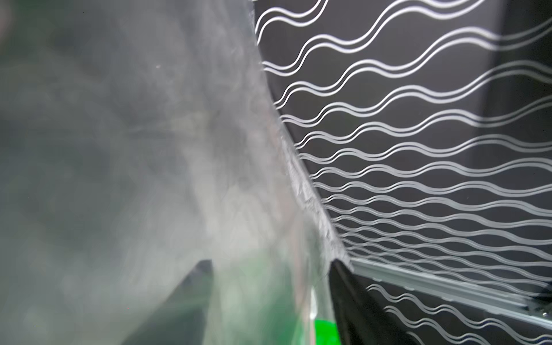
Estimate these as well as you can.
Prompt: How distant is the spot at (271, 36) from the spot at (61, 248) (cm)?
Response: approx 24.8 cm

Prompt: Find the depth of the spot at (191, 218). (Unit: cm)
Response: I'd say 15.1 cm.

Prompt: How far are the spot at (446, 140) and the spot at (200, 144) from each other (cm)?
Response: It's about 30.0 cm.

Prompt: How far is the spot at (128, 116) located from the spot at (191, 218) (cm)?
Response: Close to 7.9 cm.

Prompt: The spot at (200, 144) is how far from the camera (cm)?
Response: It's 15.9 cm away.

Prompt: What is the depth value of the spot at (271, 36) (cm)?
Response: It's 23.0 cm away.

